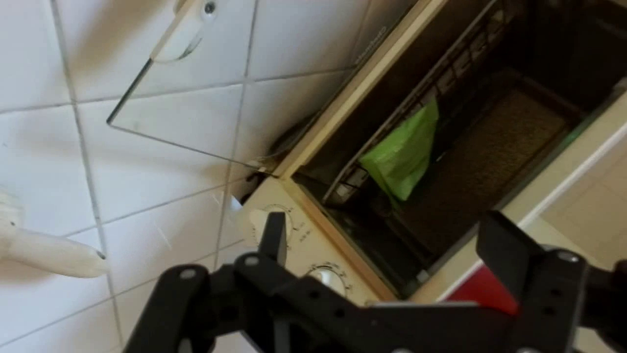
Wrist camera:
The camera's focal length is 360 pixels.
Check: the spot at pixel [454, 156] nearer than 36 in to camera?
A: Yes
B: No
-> A
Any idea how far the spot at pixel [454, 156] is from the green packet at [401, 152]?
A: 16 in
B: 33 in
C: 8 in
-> C
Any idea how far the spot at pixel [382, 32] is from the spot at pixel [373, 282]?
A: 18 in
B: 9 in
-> B
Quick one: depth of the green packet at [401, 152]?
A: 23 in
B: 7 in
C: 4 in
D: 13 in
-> D
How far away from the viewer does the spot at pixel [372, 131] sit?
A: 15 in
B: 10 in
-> A
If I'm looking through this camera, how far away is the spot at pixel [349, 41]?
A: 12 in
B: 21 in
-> A
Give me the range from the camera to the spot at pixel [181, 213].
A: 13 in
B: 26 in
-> A
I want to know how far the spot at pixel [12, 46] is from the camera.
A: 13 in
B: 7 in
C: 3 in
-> B
